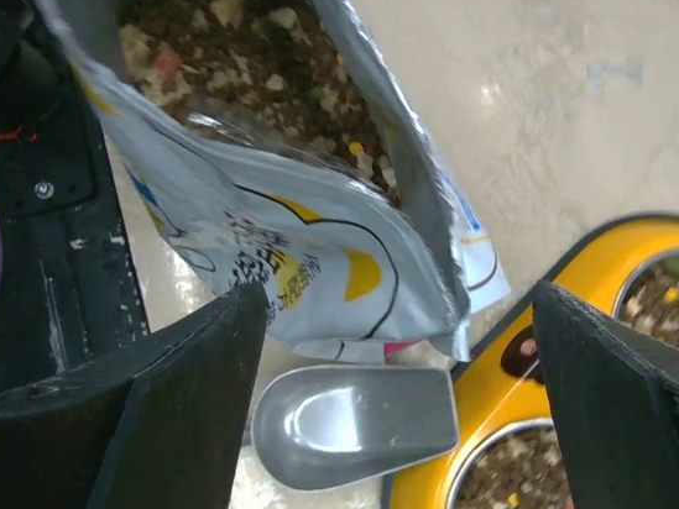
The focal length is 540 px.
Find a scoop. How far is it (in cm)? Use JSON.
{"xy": [350, 423], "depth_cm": 39.8}
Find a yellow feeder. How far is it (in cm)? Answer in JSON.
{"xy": [502, 402], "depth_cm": 36.4}
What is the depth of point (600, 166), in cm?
45.9
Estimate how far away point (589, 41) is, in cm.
48.6
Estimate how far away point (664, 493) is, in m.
0.07
